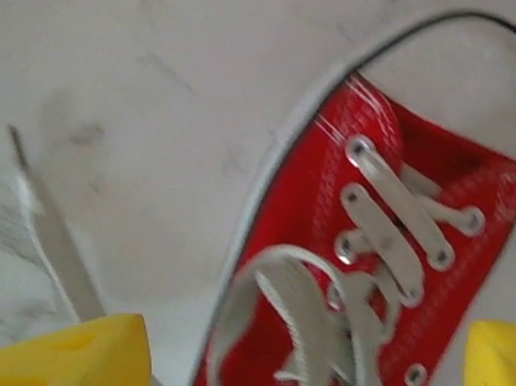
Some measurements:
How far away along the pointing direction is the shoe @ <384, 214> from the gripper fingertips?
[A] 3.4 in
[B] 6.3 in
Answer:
[A] 3.4 in
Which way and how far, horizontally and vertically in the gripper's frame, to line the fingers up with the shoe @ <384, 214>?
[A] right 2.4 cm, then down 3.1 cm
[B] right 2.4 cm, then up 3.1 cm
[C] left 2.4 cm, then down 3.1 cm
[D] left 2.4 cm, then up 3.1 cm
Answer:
[A] right 2.4 cm, then down 3.1 cm
